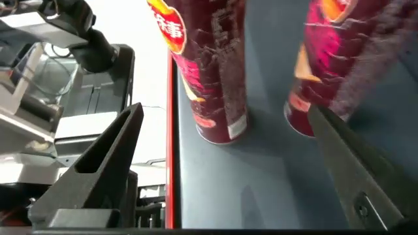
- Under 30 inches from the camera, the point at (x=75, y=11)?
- Yes
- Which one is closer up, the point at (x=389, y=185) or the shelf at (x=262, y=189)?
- The point at (x=389, y=185)
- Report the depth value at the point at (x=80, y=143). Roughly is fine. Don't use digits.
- Eighteen inches
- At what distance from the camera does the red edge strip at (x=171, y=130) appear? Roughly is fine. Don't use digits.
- Eleven inches
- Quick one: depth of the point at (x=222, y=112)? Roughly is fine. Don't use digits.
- Eight inches
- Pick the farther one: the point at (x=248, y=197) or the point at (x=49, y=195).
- The point at (x=248, y=197)
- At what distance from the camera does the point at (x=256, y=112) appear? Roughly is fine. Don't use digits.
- Eleven inches
